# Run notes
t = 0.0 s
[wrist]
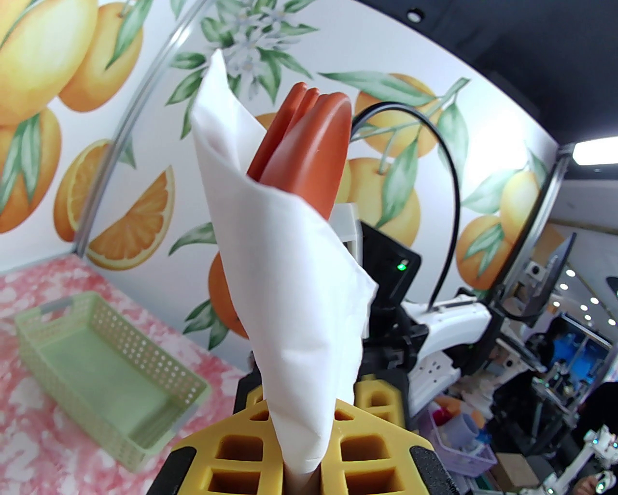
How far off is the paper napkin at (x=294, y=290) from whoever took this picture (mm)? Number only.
50

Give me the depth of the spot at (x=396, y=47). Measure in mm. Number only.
636

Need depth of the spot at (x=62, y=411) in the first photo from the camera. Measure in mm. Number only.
326

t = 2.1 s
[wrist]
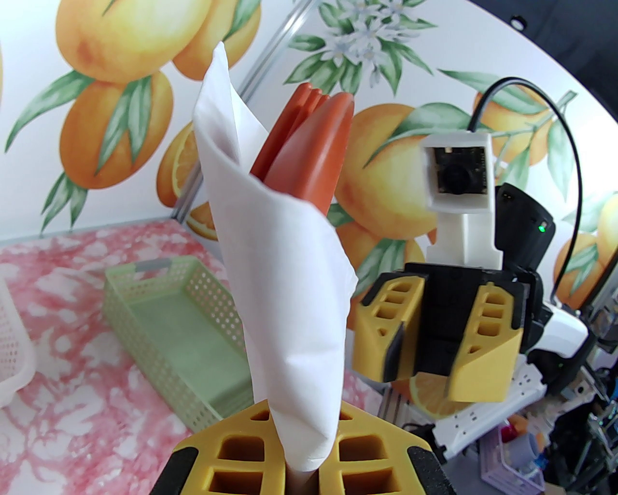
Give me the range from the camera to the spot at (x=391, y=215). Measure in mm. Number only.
697

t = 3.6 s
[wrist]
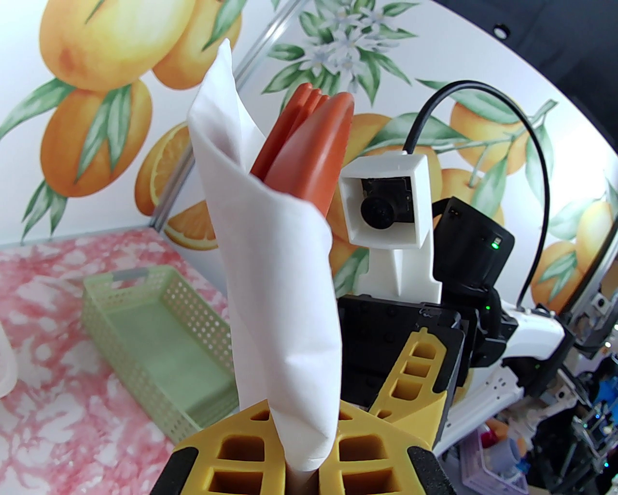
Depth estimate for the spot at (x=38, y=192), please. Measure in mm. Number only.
444

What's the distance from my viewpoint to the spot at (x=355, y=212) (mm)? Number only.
162

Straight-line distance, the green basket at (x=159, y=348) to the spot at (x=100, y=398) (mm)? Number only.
163

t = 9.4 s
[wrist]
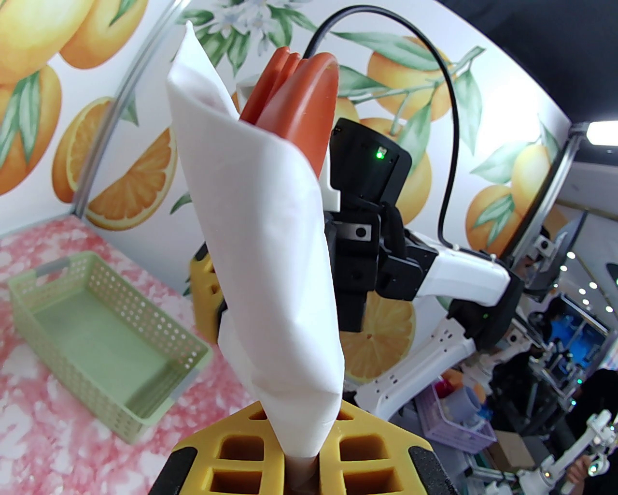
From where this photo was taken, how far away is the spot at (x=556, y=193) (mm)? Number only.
614

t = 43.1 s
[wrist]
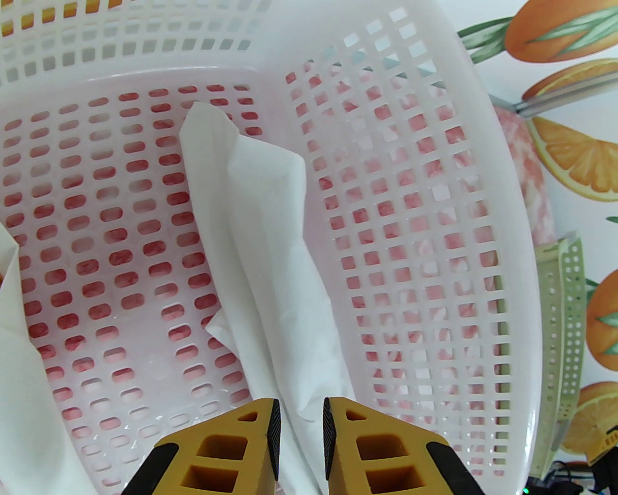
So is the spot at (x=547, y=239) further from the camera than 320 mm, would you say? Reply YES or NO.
YES

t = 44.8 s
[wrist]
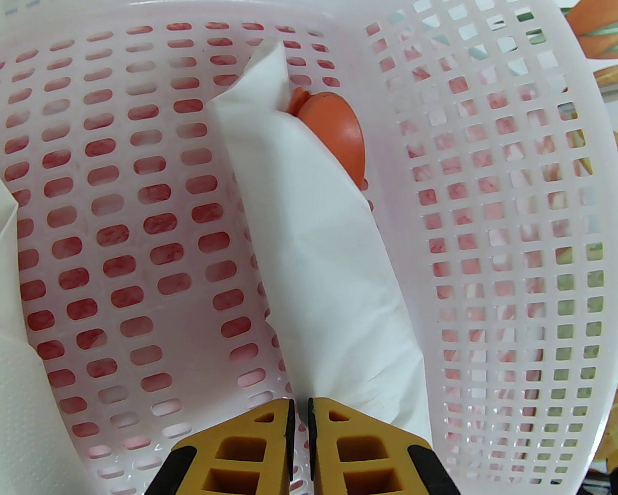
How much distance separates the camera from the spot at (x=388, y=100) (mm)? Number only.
131

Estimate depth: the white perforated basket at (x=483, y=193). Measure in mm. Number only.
114

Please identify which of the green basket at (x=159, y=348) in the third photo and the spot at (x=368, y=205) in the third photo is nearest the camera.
spot at (x=368, y=205) in the third photo

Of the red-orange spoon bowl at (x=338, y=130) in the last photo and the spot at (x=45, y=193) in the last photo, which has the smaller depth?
spot at (x=45, y=193) in the last photo

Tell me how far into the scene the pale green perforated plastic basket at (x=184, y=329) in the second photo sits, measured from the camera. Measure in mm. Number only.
534

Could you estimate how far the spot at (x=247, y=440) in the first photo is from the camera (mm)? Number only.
68

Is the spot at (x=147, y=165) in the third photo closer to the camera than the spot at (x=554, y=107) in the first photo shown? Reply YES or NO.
YES

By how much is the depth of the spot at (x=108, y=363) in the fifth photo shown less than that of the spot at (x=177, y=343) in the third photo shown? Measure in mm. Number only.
424

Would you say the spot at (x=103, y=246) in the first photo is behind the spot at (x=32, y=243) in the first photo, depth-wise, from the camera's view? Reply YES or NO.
YES

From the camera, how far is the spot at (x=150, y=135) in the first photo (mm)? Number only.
709

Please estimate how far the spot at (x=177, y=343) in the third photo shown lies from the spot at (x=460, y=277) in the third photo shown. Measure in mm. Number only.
488

